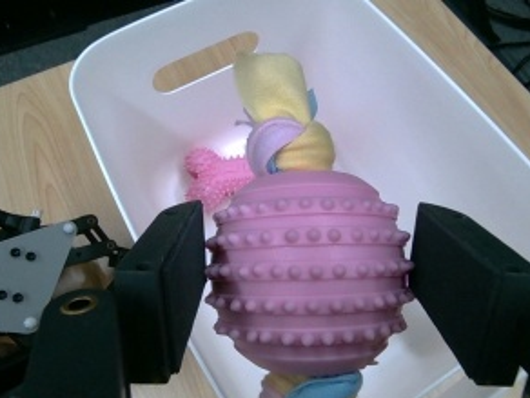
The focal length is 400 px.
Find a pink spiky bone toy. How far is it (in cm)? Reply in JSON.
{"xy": [307, 268], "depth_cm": 8.5}
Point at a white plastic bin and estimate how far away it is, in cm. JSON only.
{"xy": [423, 146], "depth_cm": 25.2}
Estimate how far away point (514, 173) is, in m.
0.198
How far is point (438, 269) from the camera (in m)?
0.093
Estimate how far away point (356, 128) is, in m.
0.311
